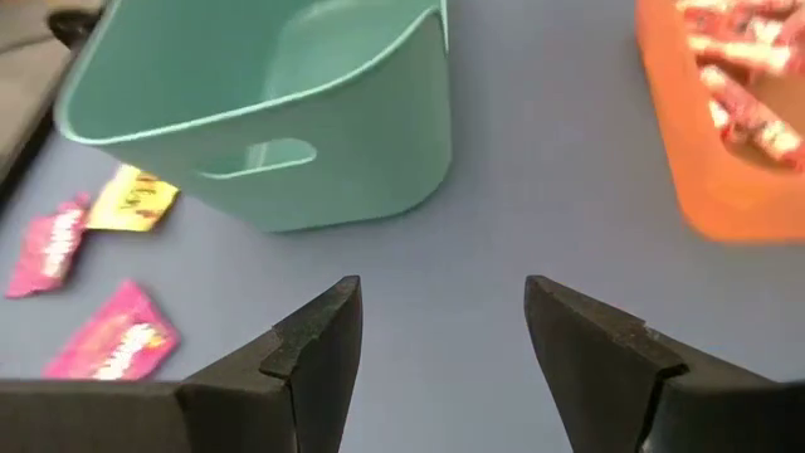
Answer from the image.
How much should the hand move up or down, in its own frame, to line up with the green bin seen at (278, 113) (inches)? Answer: up by 1.7
Which direction and how far sideways to align the fingertips with the green bin seen at (278, 113) (inches)? Answer: left by 2.3
Would moving the gripper 4 inches in its pointing direction leave it still before the green bin seen at (278, 113)? Answer: Nope
